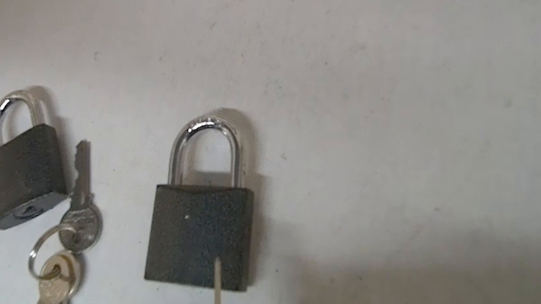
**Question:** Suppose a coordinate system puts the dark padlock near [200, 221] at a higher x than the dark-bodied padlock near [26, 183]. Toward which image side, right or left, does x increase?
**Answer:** Right.

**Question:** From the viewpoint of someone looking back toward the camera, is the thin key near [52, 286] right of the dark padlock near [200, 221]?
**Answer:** Yes.

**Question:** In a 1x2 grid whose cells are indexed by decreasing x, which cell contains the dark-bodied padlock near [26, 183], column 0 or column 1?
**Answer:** Column 1.

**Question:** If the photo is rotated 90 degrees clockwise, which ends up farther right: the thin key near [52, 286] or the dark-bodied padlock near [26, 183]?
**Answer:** The dark-bodied padlock.

